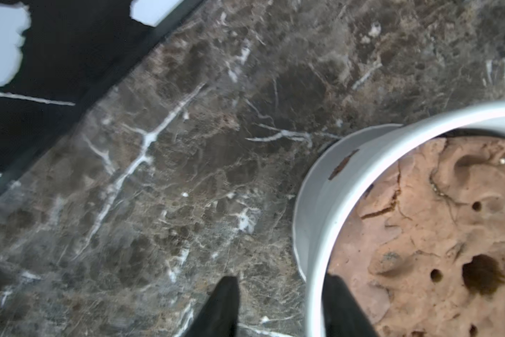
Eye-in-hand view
Quick one: lateral offset from the jaws to the lumpy brown mass @ (466, 259) (cm)?
Right: 11.8 cm.
Please report the distance between the lens and the lumpy brown mass @ (466, 259). (in cm)
15.4 cm.
